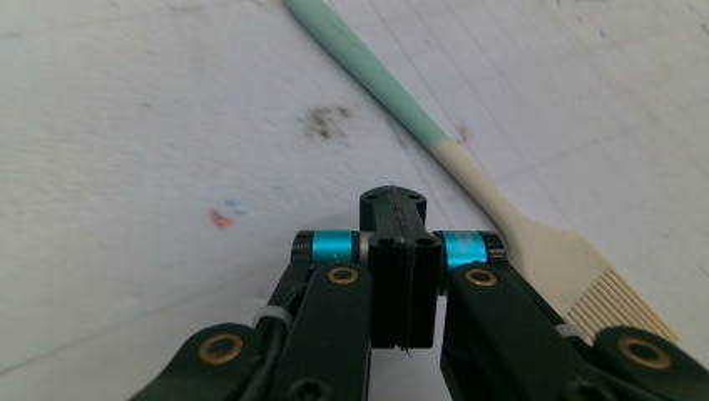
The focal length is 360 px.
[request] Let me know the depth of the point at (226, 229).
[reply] 11.9 centimetres
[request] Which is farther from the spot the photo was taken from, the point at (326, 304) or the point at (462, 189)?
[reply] the point at (462, 189)
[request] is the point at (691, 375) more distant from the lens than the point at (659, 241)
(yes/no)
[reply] no
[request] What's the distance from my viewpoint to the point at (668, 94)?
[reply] 18.1 centimetres
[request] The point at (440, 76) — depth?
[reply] 16.5 centimetres
